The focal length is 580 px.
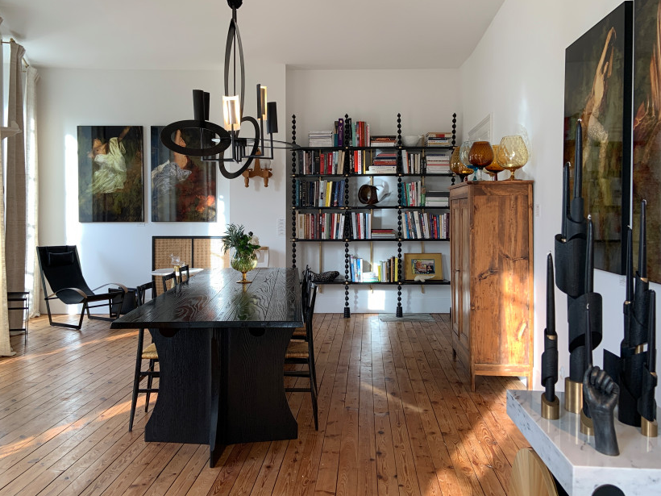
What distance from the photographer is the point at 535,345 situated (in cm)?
420

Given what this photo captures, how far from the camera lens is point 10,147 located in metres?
5.77

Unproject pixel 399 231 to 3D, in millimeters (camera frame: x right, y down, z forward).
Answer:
(833, -206, 7107)

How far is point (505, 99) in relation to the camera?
5.06 m

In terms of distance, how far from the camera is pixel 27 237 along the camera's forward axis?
6.42 m

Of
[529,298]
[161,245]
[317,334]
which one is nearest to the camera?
[529,298]

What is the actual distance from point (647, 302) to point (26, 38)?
246 inches

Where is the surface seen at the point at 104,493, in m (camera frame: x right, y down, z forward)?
(-1.01, 1.10, 2.61)

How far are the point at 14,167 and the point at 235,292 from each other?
346cm

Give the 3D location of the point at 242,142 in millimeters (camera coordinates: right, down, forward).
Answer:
(-633, -757, 4156)

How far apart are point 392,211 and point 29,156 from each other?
4394 mm

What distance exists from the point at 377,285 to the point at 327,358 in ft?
8.01

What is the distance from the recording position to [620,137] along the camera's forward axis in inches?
109

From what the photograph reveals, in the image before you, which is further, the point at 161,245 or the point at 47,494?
the point at 161,245

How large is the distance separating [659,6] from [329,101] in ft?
17.1

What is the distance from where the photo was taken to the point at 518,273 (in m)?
4.20

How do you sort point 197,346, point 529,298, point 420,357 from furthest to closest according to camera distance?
1. point 420,357
2. point 529,298
3. point 197,346

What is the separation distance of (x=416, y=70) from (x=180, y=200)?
3.39 meters

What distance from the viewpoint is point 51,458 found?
297 cm

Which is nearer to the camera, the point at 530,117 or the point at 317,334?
the point at 530,117

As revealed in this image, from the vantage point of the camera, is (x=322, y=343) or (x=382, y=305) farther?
(x=382, y=305)

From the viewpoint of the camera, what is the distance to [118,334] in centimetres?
624

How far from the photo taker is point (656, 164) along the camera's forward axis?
7.95ft
